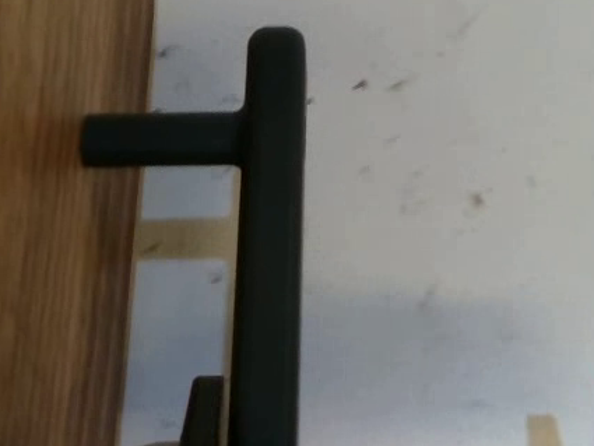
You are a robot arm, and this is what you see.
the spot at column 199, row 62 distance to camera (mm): 293
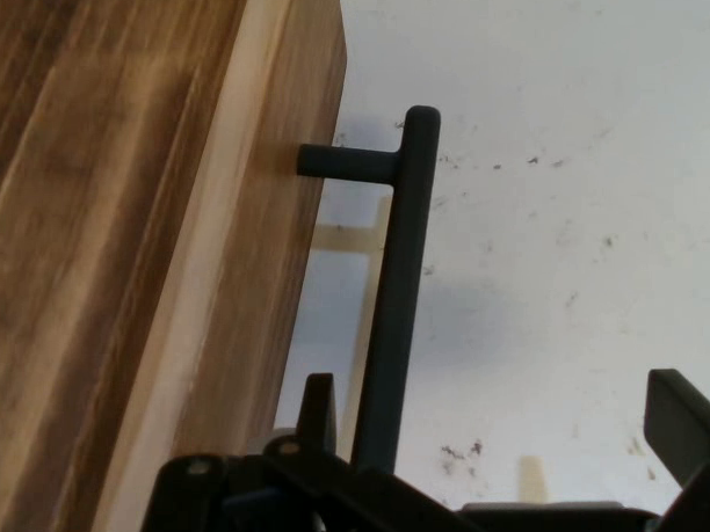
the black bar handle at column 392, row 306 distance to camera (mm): 250
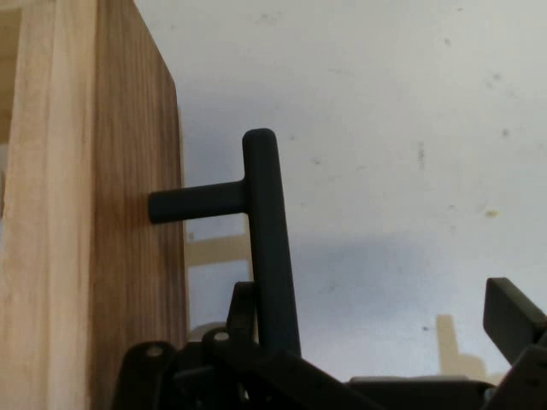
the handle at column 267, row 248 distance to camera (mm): 182
